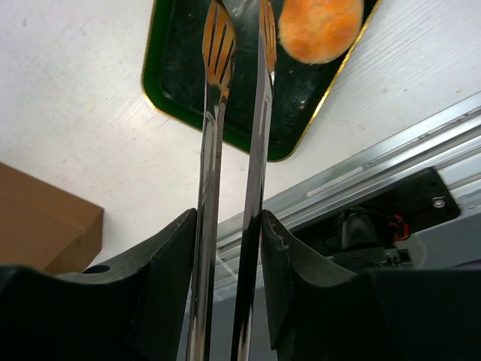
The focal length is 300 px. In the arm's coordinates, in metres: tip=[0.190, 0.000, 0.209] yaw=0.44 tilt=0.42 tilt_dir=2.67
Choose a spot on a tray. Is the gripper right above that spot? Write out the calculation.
Tray: pixel (173, 78)
Going straight down, the gripper lands at: (228, 217)
Gap right in the picture ~ -0.126 m
Gap up in the picture ~ 0.021 m
Picture right, in the arm's axes = (cos(yaw), sin(yaw)) = (cos(0.44), sin(0.44)) = (0.905, 0.426)
Picture up, in the arm's axes = (-sin(yaw), cos(yaw)) = (-0.426, 0.905)
Move = gap right * picture right + gap up * picture up = -0.126 * (0.905, 0.426) + 0.021 * (-0.426, 0.905) = (-0.123, -0.035) m
New position = tip + move = (0.190, 0.000) + (-0.123, -0.035) = (0.067, -0.035) m
Distance to move = sqrt((-0.123)**2 + (-0.035)**2) = 0.128 m
Lined up (within 0.02 m)? 0.128 >= 0.02, so no
